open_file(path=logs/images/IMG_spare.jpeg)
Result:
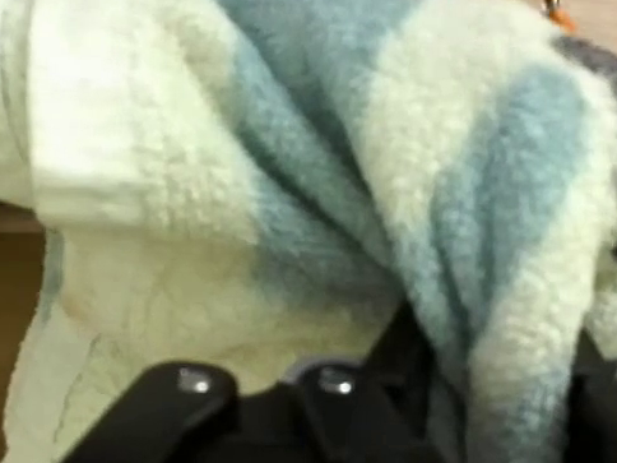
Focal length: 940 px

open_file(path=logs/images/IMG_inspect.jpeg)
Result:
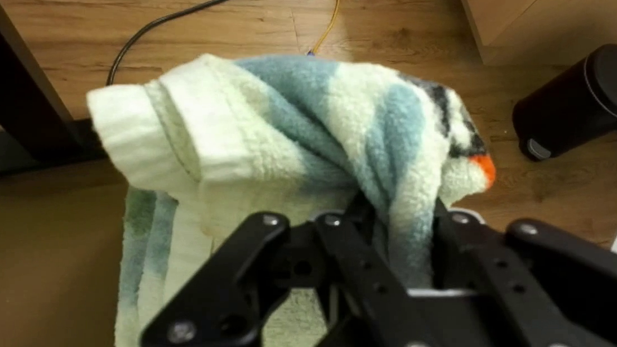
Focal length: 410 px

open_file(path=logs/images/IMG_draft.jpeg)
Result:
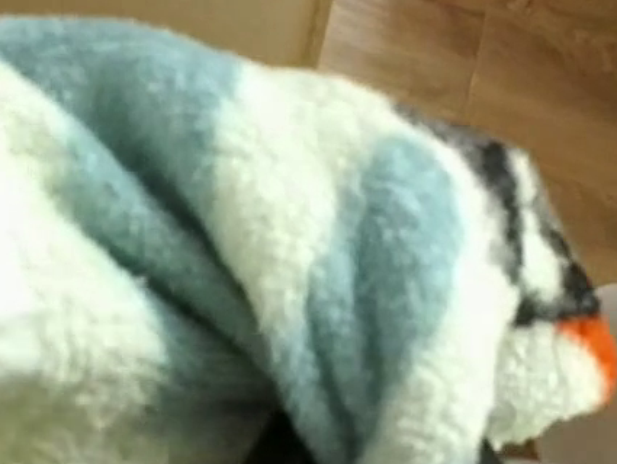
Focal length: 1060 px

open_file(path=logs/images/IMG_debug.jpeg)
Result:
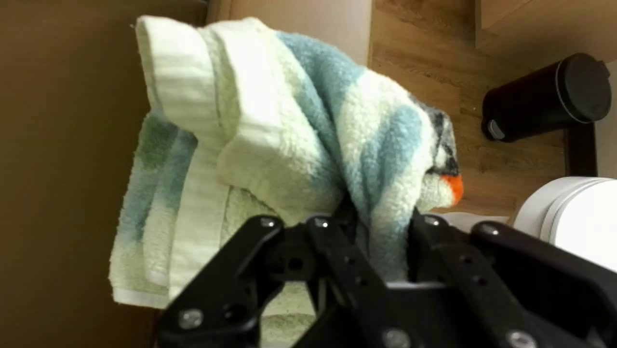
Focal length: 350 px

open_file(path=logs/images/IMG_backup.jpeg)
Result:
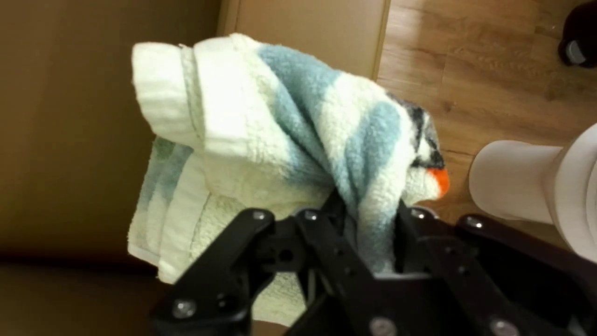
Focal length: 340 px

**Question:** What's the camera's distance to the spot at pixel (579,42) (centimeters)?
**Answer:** 102.8

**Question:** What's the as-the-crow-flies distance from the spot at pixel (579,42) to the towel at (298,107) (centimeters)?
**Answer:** 125.9

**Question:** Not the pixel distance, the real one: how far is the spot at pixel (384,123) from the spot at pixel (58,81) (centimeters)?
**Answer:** 40.0

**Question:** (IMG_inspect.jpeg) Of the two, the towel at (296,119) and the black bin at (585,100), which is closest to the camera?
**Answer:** towel

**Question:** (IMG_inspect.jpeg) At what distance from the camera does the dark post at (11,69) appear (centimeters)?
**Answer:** 51.5

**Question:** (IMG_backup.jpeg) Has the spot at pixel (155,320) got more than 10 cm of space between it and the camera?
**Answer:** no

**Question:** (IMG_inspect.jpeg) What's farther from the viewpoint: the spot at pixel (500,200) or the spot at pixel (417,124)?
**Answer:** spot at pixel (500,200)

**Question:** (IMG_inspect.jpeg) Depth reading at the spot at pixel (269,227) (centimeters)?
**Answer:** 12.5

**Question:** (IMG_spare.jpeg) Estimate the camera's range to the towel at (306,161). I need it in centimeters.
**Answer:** 15.3

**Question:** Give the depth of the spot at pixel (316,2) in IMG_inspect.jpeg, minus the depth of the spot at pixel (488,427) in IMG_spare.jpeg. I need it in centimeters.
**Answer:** 101.7

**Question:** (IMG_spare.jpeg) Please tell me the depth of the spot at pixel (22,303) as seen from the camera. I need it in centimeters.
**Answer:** 44.7

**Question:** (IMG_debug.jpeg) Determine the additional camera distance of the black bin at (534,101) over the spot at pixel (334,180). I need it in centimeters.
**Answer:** 92.7

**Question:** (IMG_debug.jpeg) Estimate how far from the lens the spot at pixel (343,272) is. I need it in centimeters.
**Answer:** 9.6

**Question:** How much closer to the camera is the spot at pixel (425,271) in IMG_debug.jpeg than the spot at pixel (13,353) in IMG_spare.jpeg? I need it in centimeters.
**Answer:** 31.8

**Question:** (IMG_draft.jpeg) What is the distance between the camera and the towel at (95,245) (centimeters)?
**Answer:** 15.0

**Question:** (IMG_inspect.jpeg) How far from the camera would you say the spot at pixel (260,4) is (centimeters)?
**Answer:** 109.7

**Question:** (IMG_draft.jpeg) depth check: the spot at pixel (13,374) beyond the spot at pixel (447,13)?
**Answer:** no

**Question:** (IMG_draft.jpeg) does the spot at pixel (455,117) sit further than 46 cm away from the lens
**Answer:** yes

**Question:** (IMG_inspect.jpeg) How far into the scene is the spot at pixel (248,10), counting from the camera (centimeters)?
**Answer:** 108.1

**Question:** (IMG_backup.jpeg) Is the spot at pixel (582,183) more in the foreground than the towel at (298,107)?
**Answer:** no

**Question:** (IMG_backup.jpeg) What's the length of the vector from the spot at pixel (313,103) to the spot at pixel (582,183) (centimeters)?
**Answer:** 68.2

